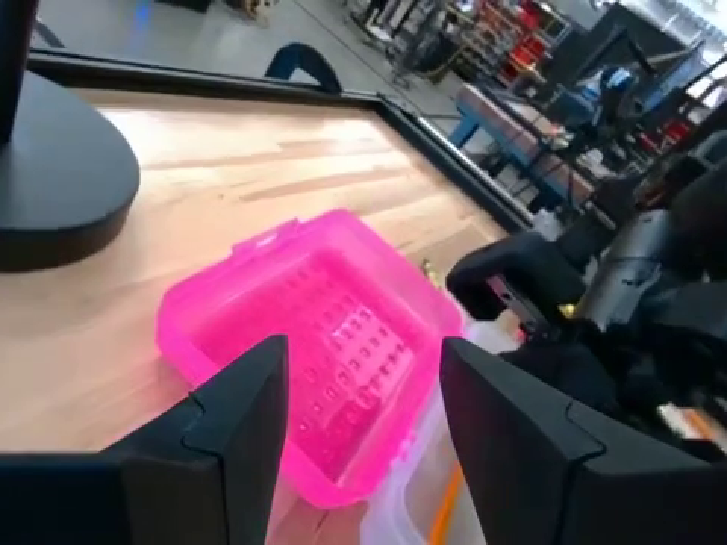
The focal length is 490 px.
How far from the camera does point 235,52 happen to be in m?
3.281

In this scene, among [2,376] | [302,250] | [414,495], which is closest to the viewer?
[2,376]

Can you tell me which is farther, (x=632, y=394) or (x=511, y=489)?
(x=632, y=394)

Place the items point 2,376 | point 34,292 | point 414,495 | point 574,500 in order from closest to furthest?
point 574,500, point 2,376, point 34,292, point 414,495

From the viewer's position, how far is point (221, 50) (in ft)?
10.271

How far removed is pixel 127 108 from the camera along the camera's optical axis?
0.391m

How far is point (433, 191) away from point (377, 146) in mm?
101

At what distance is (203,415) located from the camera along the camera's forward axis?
67mm

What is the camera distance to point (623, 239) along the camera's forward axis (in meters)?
0.302

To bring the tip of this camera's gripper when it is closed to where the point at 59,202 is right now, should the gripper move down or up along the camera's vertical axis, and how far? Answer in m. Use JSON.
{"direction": "up", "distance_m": 0.057}

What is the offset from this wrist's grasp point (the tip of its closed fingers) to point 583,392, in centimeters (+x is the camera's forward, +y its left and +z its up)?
(12.6, -10.1, -3.6)

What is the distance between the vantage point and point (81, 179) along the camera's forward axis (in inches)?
10.43

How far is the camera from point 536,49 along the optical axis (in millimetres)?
4356

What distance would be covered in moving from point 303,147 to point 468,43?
4604 millimetres

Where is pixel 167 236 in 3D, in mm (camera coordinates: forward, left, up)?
(312, 129, 23)

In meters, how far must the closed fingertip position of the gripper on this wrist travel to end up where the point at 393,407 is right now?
0.215

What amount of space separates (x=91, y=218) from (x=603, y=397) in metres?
0.272

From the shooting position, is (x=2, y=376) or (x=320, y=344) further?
(x=320, y=344)

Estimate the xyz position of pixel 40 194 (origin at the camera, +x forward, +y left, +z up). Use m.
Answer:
(0.240, 0.167, 0.040)

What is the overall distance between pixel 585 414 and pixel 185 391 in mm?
212

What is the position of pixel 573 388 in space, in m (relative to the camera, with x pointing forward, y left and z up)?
(0.236, -0.098, -0.054)

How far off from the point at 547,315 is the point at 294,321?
15.3 centimetres

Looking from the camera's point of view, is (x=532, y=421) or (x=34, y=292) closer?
(x=532, y=421)

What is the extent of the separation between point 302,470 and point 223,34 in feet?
12.332

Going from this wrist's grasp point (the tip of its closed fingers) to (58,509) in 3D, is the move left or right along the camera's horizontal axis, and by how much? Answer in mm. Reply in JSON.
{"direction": "left", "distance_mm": 23}

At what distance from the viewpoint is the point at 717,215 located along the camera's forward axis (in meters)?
0.262

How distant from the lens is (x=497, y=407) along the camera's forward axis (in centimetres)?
8.1
